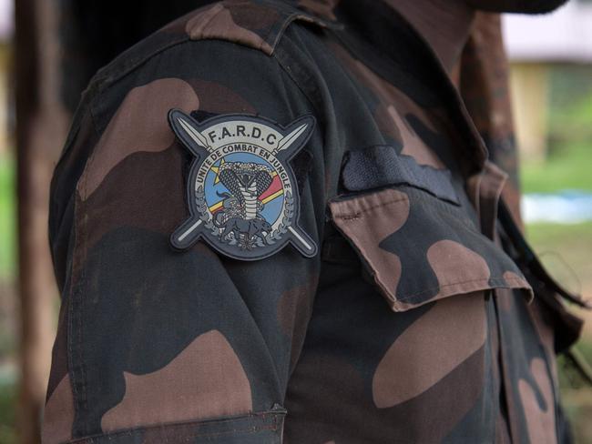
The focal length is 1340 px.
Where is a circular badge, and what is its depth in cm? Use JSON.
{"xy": [241, 185], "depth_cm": 73.3}
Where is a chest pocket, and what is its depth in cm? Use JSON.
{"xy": [416, 234], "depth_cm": 81.8}
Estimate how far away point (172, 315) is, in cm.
70.5
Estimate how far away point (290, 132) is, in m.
0.748
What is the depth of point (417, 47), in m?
0.913
